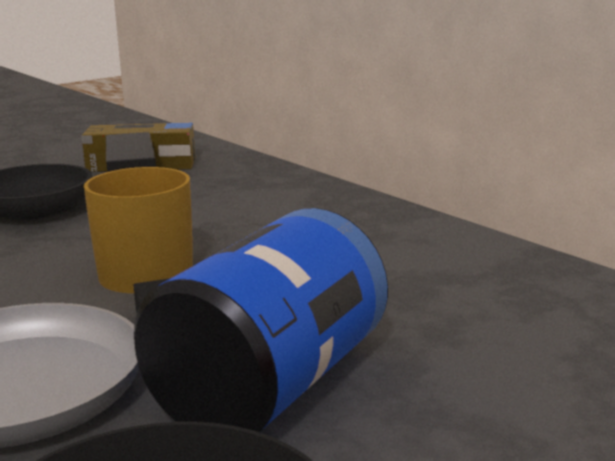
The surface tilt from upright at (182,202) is 1 deg.
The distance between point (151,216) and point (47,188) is 229 mm.
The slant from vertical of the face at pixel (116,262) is 3 deg.
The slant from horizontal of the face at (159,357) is 90 deg.
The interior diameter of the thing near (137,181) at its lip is 59 mm.
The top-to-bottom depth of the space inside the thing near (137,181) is 56 mm.
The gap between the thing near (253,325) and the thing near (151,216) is 79 mm.
